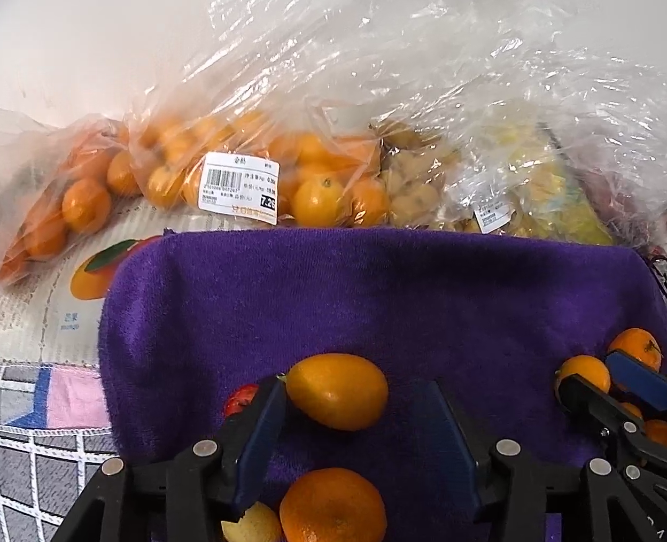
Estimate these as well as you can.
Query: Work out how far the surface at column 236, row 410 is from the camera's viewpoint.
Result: 12.1 centimetres.
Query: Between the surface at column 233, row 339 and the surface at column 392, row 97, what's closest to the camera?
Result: The surface at column 233, row 339.
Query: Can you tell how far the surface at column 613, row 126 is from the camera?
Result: 15.1 centimetres.
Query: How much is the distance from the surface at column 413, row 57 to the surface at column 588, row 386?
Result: 21.1 centimetres.
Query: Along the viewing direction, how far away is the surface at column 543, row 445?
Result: 13.2 centimetres.
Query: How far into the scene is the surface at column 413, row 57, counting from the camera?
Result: 17.1 centimetres.
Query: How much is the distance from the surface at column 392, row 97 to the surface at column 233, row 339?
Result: 17.0 centimetres.
